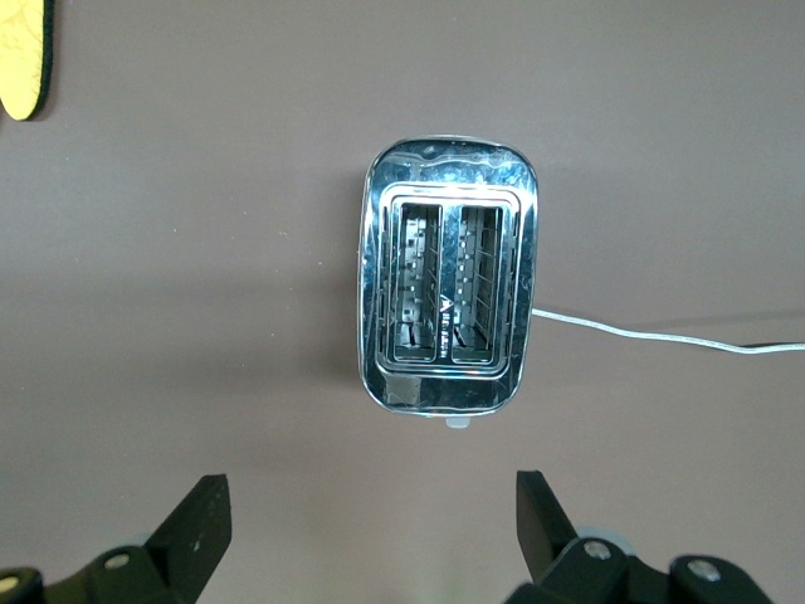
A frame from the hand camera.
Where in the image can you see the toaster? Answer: (448, 292)
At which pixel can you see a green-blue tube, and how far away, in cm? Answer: I can't tell, because I don't see any green-blue tube.
